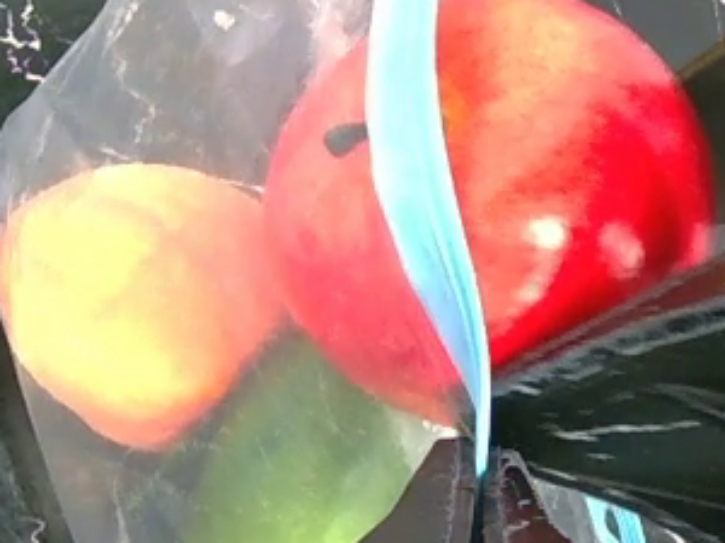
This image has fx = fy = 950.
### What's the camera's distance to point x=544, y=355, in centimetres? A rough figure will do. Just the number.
14

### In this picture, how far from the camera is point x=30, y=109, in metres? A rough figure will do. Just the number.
0.30

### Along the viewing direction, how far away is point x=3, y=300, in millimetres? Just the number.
281

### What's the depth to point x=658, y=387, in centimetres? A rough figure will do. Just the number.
13

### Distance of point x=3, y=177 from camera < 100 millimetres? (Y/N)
N

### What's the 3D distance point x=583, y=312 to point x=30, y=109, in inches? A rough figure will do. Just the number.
8

